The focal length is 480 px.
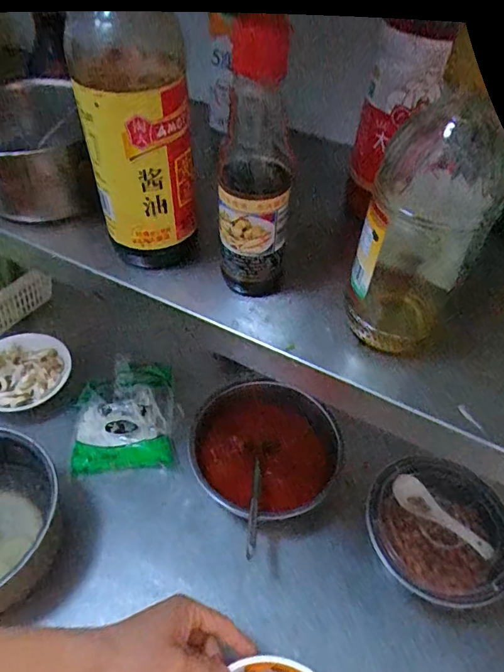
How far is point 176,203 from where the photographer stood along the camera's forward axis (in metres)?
0.336

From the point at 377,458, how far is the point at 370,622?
0.609 feet

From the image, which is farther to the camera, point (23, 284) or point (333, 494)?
point (23, 284)

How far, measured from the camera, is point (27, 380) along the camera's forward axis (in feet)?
2.324

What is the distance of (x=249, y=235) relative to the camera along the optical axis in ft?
1.021

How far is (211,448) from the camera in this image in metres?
0.675

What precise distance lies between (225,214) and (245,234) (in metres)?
0.018

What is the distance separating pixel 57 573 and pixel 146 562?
103 millimetres

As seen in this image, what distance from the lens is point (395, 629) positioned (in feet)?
1.804

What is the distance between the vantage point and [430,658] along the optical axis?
52.9cm

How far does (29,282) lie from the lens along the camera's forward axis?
73.6cm

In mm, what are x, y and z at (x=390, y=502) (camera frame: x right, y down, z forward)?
(168, 202, 585)

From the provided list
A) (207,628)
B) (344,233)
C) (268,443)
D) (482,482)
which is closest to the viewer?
(344,233)

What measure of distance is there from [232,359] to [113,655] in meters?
0.381

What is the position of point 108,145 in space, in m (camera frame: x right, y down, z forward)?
(-0.087, -0.116, 0.293)

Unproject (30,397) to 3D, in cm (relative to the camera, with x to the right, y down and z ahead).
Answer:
(-31.9, 8.9, 69.4)

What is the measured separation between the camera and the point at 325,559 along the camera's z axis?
1.961 feet

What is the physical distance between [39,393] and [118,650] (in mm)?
396

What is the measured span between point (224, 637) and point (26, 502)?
304 millimetres

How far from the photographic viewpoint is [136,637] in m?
0.405

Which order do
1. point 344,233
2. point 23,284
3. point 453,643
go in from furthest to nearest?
point 23,284 → point 453,643 → point 344,233

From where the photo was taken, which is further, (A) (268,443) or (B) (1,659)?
(A) (268,443)

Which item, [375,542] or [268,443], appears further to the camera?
[268,443]
